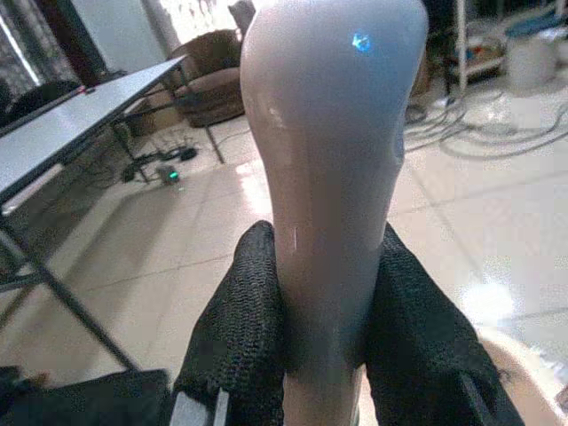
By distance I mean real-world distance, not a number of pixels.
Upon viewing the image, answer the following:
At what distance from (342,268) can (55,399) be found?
1.087m

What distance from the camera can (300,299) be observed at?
0.215 feet

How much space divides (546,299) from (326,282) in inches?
41.33

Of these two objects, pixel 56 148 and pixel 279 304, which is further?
pixel 56 148

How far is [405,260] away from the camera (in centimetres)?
7.4

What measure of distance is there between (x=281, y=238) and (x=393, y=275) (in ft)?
0.079

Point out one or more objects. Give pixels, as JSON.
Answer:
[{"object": "dustpan handle", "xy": [329, 160]}]

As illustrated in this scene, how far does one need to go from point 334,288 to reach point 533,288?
3.491ft

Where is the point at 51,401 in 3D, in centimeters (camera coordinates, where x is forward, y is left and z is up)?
(87.6, 57.1, -45.5)

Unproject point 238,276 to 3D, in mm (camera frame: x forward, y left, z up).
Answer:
(69, 9, -12)

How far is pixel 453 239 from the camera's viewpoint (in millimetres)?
1124

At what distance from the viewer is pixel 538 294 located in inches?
35.33

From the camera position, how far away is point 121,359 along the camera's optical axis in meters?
0.992

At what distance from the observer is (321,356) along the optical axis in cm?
7.2

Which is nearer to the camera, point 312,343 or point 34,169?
point 312,343

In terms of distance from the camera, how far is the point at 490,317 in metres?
0.884

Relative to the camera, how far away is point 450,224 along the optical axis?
1181mm

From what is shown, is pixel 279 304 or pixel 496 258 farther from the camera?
pixel 496 258
